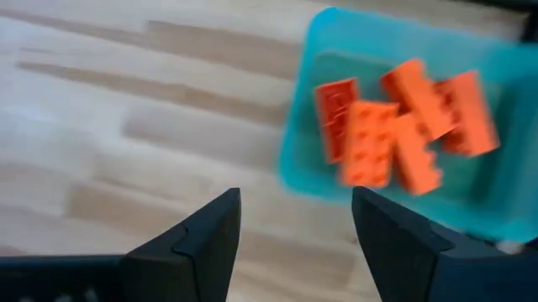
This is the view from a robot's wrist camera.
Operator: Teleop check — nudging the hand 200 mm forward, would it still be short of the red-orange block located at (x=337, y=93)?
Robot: no
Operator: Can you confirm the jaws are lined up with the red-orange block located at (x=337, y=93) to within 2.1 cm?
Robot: no
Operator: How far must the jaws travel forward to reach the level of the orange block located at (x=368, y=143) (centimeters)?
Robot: 10.3 cm
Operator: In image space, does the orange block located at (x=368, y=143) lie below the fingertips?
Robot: no
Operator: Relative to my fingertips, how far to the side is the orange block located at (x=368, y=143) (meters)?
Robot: right 0.062 m
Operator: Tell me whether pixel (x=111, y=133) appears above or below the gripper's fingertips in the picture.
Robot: above
